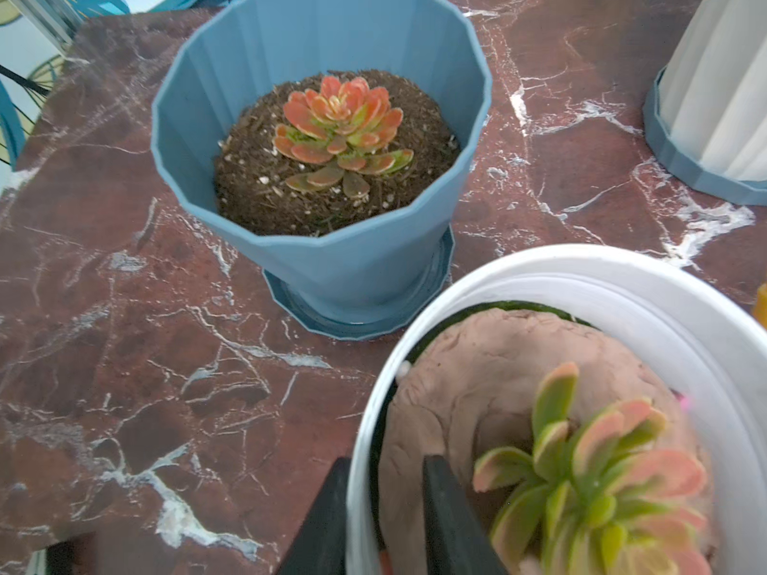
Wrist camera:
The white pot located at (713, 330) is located 9.9 centimeters from the end effector's fingertips.
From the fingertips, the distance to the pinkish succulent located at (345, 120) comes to 13.2 centimeters.
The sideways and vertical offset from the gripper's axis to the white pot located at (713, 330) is 9.0 centimeters to the right and 3.7 centimeters up.
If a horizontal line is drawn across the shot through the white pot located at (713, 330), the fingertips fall below it.
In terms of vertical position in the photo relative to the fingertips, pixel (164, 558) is further down.
